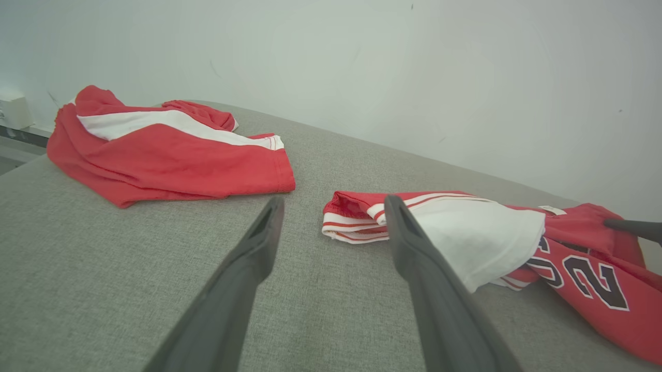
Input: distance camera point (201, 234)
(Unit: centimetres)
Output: The depth is 20.9 cm.
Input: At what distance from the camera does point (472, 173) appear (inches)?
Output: I'd say 18.3 in.
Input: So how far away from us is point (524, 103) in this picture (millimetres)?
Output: It's roughly 578 mm from the lens.
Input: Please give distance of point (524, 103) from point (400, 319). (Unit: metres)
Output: The distance is about 0.642 m.
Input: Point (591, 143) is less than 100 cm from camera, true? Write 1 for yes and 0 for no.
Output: 1
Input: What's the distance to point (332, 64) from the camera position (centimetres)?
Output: Somewhere near 56.4 cm.
